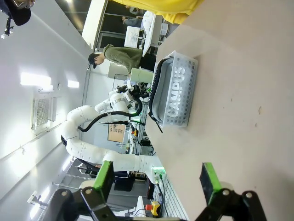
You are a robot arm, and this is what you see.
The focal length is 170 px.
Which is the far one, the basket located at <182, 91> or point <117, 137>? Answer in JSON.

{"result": "point <117, 137>"}

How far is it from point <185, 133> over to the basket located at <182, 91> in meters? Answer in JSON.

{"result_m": 0.159}

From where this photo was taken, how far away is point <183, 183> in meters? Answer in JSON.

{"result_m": 0.432}

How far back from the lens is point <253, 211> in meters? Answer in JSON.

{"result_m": 0.069}

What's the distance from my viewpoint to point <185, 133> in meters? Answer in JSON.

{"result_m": 0.542}

